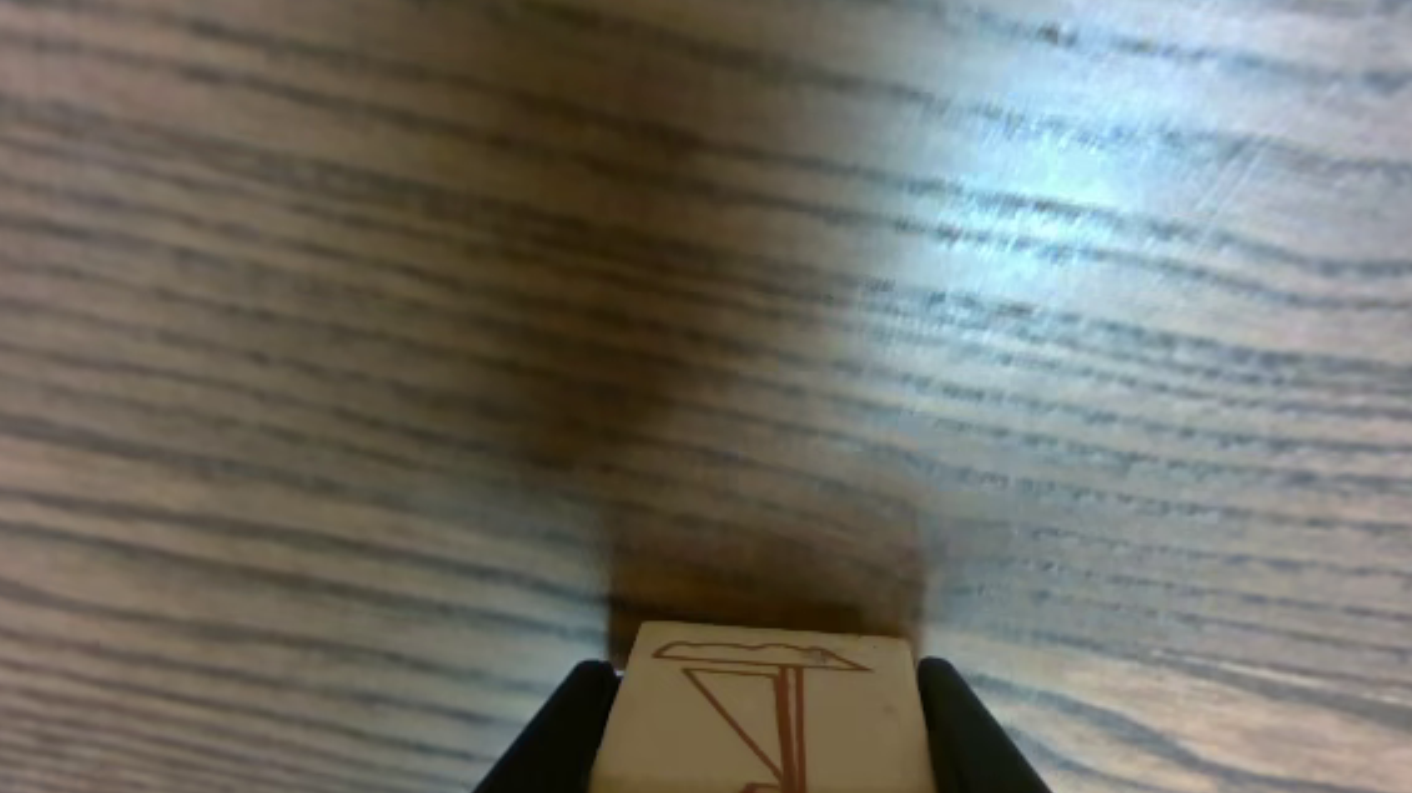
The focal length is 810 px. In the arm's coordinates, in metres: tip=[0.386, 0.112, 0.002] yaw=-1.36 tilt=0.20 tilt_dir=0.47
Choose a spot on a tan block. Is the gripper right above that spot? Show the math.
Tan block: at (764, 771)
Going straight down, the gripper lands at: (737, 669)
Offset right in the picture ≈ 0.004 m
Offset up in the picture ≈ 0.008 m, after correcting for the viewing angle (in raw pixels, the point is below the landing spot)
Picture right, in the arm's axes = (cos(yaw), sin(yaw)) = (cos(-1.36), sin(-1.36)) = (0.209, -0.978)
Picture up, in the arm's axes = (-sin(yaw), cos(yaw)) = (0.978, 0.209)
Move = offset right × picture right + offset up × picture up = 0.004 × (0.209, -0.978) + 0.008 × (0.978, 0.209) = (0.009, -0.002) m
New position = tip + move = (0.386, 0.112) + (0.009, -0.002) = (0.395, 0.110) m
Length of the move = √(0.009² + (-0.002)²) = 0.009 m
Lined up (within 0.02 m)? 0.009 < 0.02, so yes
